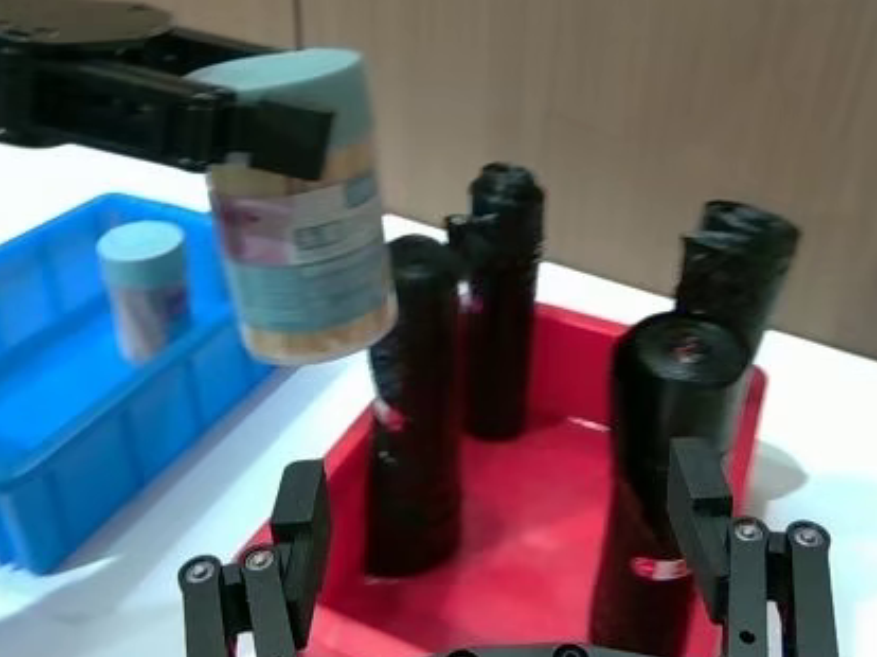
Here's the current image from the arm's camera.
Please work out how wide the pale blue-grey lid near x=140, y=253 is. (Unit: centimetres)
4.9 centimetres
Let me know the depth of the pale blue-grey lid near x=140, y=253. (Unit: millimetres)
488 millimetres
